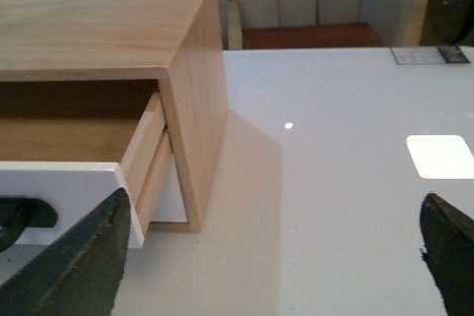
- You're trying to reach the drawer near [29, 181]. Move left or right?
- The drawer near [29, 181]? left.
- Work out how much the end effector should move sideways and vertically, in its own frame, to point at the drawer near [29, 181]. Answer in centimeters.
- The gripper should go 14.9 centimeters to the left and 10.2 centimeters down.
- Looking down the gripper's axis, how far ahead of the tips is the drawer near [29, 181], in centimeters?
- About 13.1 centimeters.
